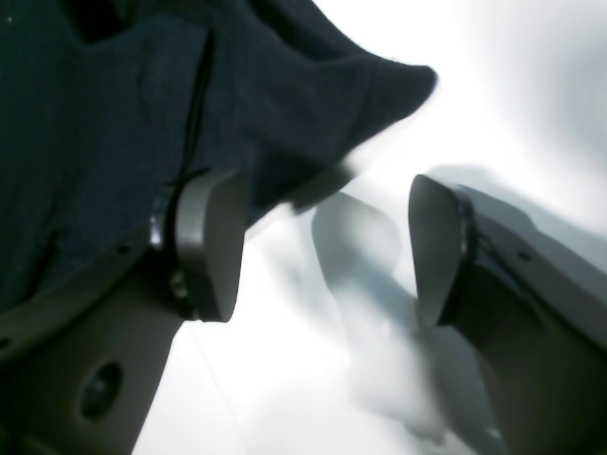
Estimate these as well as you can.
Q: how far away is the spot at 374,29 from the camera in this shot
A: Approx. 124 millimetres.
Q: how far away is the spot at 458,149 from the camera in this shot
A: Approx. 113 millimetres.
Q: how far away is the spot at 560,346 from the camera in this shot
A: Approx. 55 millimetres.
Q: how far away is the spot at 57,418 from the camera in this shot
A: Approx. 57 millimetres.
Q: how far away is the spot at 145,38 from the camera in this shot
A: Approx. 192 millimetres.
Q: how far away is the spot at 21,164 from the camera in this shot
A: Approx. 301 millimetres.
